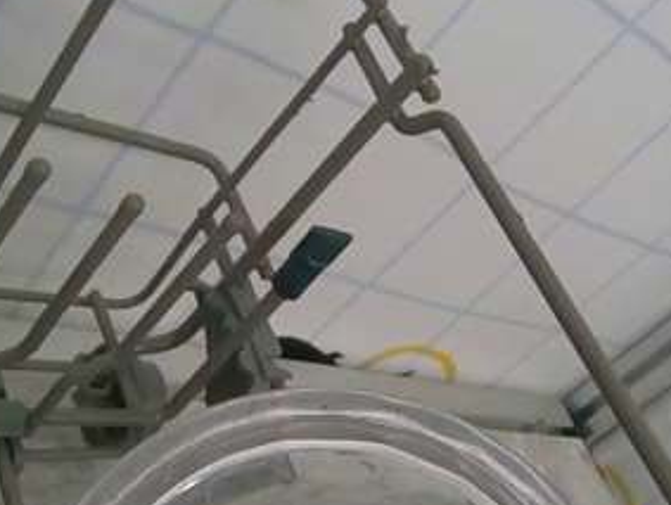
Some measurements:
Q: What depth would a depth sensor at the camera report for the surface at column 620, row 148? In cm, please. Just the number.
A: 41.4
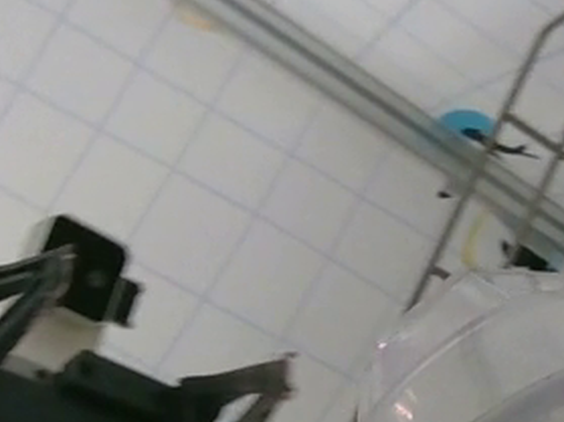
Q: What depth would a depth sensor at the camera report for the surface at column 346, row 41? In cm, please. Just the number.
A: 72.3
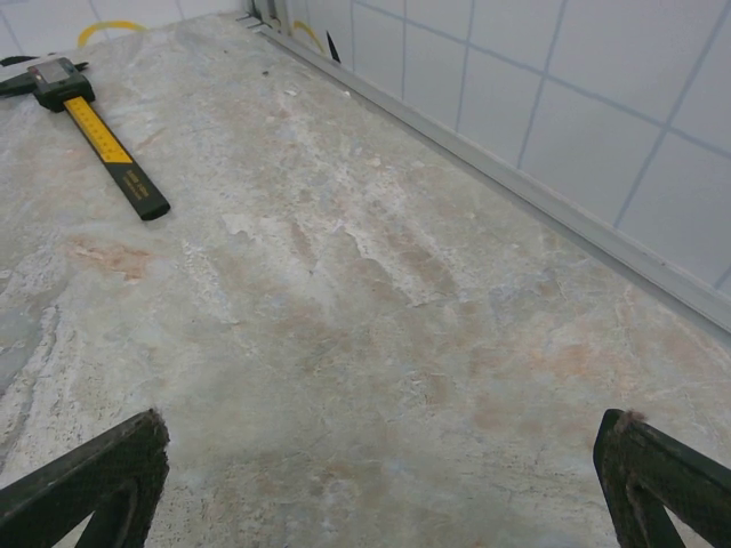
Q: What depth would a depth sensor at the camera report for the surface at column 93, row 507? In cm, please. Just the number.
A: 7.2
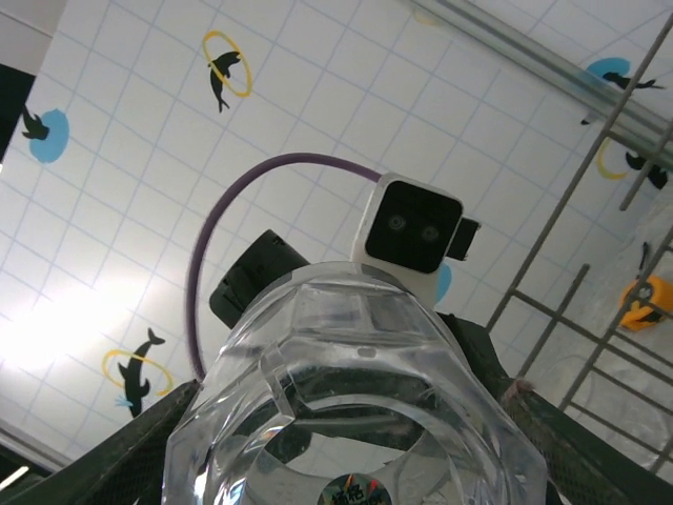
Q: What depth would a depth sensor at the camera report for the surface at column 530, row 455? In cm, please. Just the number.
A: 6.3
